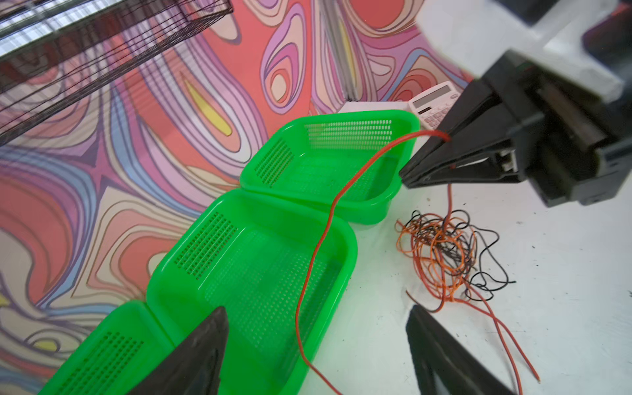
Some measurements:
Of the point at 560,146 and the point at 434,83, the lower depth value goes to the point at 560,146.
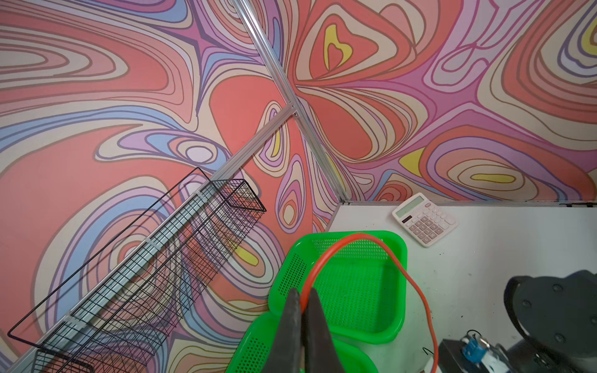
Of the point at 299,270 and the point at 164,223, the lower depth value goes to the point at 164,223.
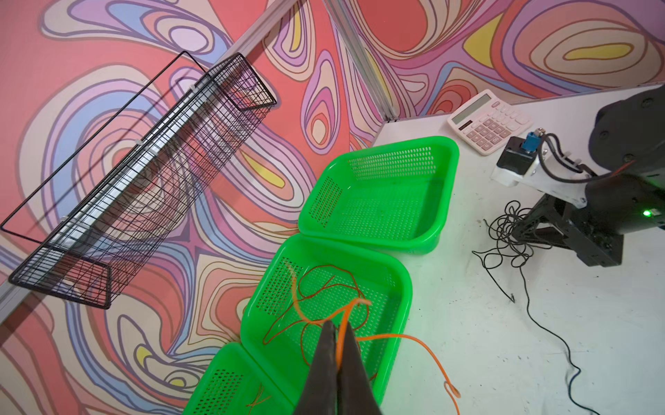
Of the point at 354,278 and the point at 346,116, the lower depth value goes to the point at 354,278.
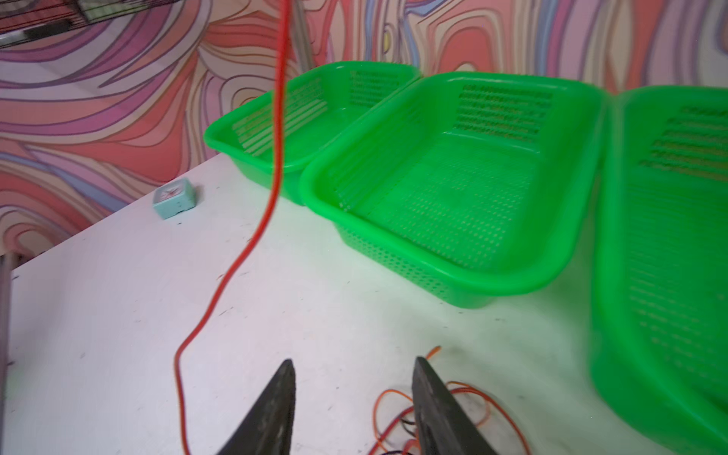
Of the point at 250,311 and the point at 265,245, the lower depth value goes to the point at 250,311.
